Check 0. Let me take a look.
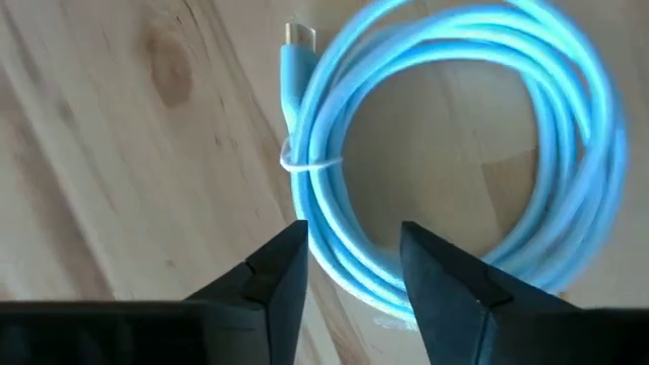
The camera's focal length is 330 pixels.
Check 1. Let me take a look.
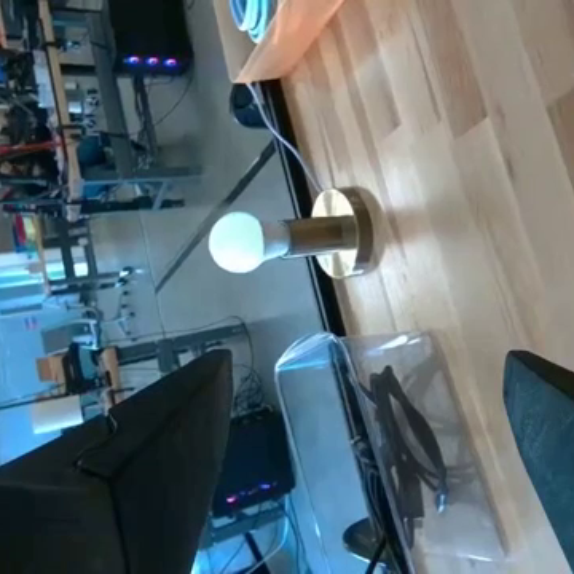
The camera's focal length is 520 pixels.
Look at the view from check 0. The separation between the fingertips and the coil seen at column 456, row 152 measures 7.5 cm.
